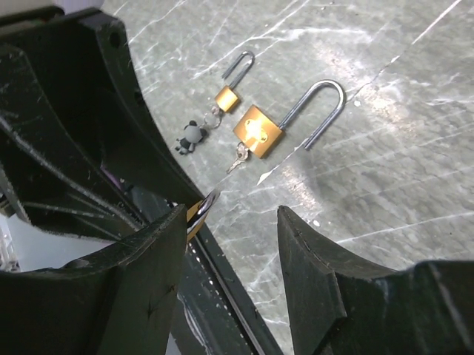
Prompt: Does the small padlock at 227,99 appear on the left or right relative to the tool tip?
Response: left

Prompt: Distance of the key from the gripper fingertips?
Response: 25cm

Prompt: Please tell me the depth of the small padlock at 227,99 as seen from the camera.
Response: 40cm

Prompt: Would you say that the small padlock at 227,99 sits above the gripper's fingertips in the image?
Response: yes

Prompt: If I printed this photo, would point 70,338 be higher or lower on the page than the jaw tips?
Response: lower

